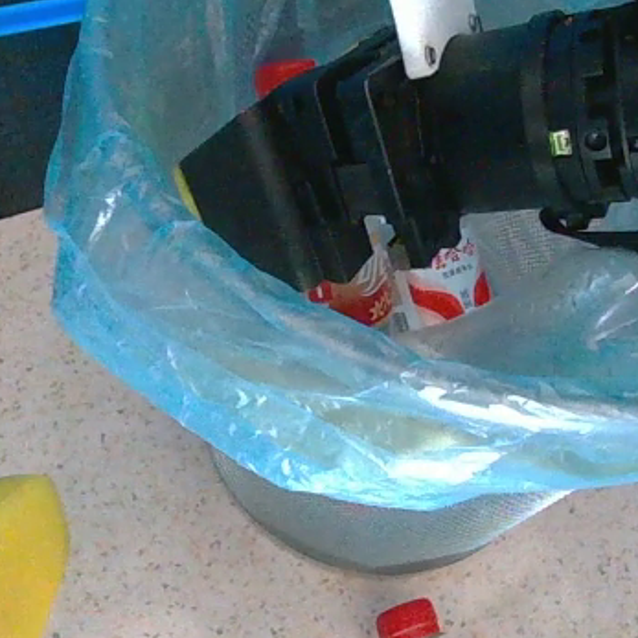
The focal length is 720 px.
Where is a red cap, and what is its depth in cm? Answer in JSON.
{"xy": [410, 624], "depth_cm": 34.3}
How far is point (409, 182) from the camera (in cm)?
20.0
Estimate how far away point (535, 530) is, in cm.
42.5
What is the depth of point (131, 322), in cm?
17.1
